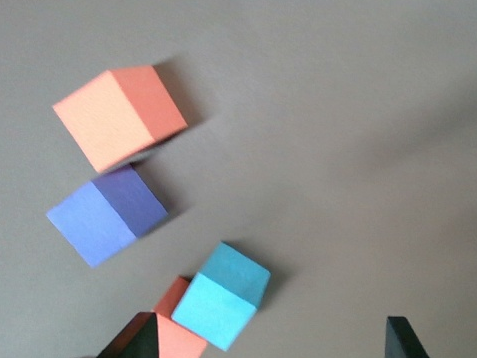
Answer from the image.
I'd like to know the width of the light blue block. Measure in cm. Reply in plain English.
Looks like 6.1 centimetres.
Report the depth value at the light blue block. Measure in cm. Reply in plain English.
Somewhere near 33.7 centimetres.
